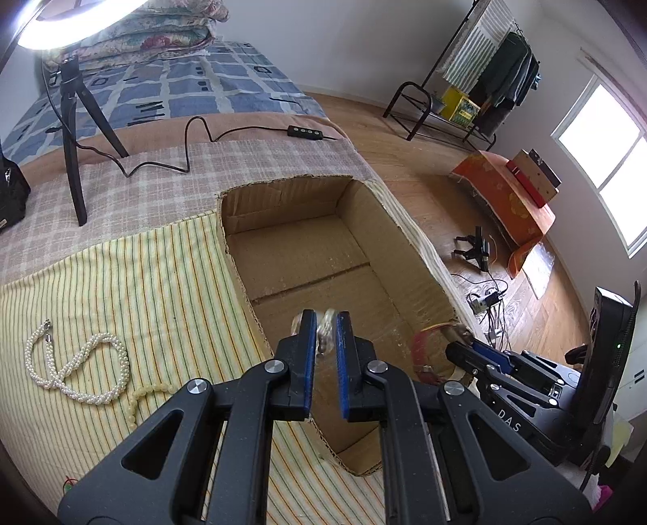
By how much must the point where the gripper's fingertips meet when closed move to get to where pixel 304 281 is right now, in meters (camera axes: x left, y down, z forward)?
(0.020, -0.008, 0.119)

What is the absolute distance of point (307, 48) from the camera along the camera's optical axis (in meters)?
1.165

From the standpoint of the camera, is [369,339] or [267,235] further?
[267,235]

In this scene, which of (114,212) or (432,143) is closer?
(114,212)

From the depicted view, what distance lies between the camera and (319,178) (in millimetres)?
260

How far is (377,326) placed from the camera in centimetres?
25.4

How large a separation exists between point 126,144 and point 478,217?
1.631m

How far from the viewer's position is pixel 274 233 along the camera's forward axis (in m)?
0.270

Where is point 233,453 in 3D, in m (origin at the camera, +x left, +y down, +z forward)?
(0.021, 0.045, 0.040)

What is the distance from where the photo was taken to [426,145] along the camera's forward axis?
1.649 meters

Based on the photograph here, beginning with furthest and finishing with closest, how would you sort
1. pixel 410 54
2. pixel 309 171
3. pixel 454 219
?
1. pixel 410 54
2. pixel 454 219
3. pixel 309 171

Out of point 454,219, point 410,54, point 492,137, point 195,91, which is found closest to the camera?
point 195,91

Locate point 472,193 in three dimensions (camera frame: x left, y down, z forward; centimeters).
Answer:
(-94.6, -39.6, 136.4)

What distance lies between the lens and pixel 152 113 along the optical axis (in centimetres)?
35.6

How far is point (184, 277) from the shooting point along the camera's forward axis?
0.690 ft

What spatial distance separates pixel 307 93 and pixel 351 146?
4.405ft

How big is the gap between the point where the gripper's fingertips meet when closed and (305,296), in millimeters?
114

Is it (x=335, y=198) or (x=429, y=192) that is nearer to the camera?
(x=335, y=198)

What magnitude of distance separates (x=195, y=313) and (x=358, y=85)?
1.950 meters

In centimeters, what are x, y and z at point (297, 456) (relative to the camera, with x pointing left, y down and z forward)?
(2.3, 16.9, 15.8)

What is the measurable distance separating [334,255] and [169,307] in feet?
0.598

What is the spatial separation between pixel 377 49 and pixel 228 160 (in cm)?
173.6

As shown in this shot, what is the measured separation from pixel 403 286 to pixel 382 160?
1.095m

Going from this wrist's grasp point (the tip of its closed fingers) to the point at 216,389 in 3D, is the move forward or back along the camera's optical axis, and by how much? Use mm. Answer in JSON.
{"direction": "back", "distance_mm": 64}

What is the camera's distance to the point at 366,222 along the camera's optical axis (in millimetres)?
290

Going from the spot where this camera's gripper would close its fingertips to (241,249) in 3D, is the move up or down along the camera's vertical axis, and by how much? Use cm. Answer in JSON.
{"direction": "up", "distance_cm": 4.0}

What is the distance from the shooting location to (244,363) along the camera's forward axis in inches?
7.49
